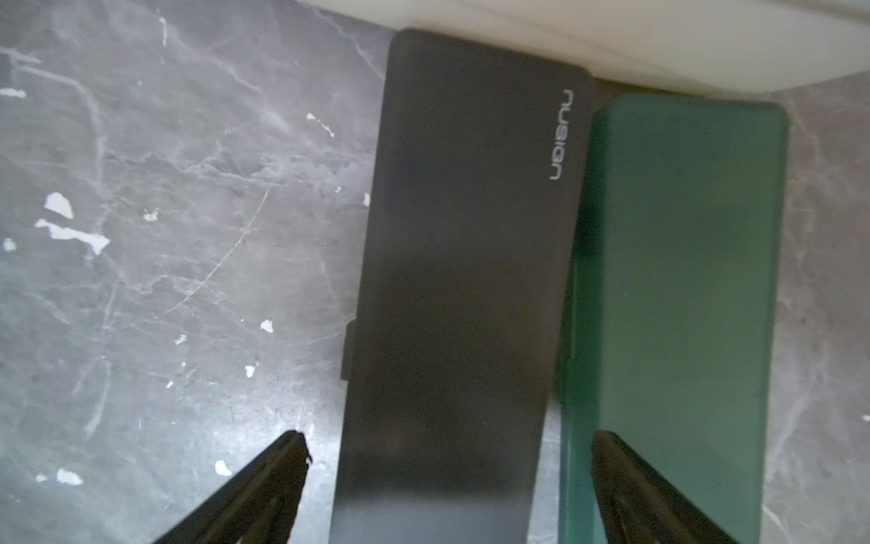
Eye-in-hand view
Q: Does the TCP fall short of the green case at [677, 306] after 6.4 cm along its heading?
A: no
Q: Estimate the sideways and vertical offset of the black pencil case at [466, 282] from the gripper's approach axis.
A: right: 0.01 m / up: 0.04 m
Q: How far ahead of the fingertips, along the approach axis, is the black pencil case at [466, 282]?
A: approx. 0.03 m
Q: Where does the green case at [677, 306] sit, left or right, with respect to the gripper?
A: right
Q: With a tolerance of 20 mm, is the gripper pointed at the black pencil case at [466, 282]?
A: no
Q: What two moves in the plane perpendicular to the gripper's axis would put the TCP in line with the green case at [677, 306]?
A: right: 0.09 m / up: 0.03 m
